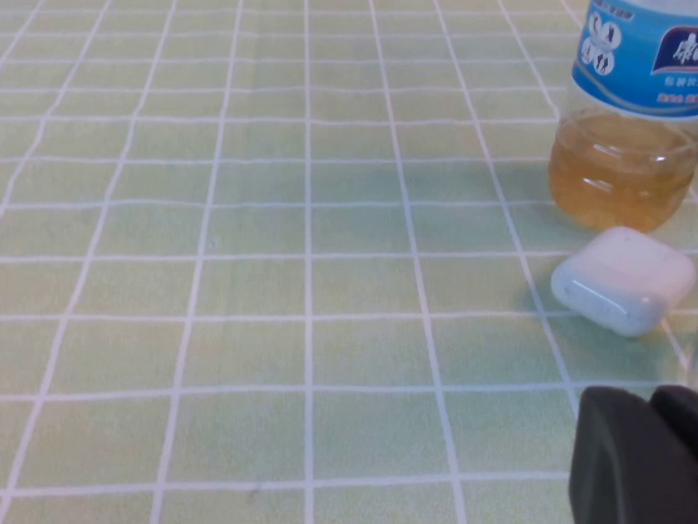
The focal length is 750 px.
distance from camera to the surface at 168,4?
554 mm
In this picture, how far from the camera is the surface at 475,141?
418 mm
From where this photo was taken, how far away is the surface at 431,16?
548 mm
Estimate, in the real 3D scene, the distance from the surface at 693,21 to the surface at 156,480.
253 mm
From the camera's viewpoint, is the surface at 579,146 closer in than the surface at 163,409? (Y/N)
N
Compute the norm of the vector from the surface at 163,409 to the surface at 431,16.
380 mm
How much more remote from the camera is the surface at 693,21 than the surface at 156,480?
38 mm
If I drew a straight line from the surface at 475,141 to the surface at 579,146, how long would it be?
88 mm
